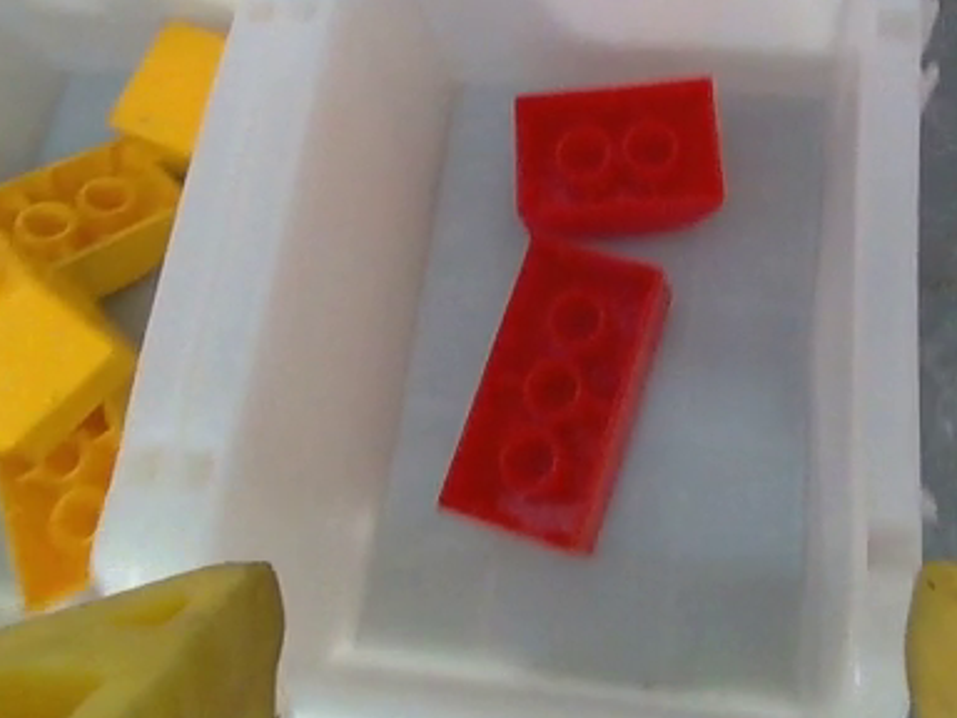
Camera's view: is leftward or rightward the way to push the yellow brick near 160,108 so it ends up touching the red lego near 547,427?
Rightward
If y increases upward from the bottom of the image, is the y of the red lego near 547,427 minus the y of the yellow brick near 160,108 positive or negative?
Negative
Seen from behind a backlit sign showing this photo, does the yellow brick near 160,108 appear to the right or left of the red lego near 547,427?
Right
